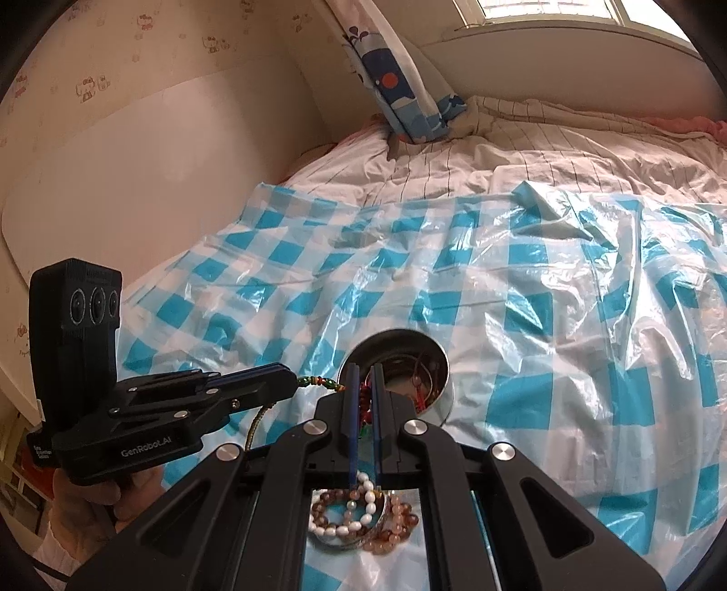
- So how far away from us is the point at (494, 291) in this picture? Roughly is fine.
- 31cm
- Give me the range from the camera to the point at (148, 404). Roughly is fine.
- 10cm
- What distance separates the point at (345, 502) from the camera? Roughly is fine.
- 19cm
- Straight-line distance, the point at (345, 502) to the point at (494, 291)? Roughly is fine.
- 27cm
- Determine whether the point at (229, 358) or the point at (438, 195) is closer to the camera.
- the point at (229, 358)
